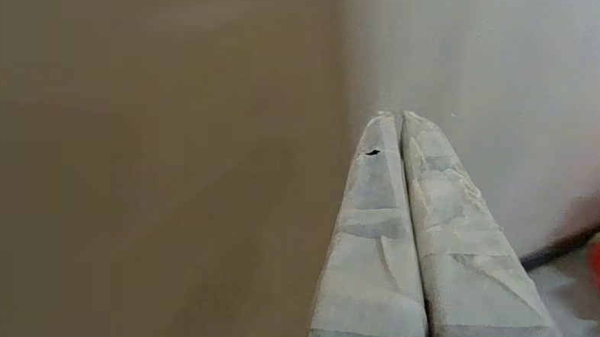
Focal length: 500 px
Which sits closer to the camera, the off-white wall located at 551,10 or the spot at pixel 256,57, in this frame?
spot at pixel 256,57
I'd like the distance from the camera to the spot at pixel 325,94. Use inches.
16.9
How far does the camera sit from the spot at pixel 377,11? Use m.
0.388
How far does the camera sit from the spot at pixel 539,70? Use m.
0.497
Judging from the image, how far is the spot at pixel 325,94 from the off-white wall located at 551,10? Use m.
0.231
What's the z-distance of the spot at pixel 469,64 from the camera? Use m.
0.457
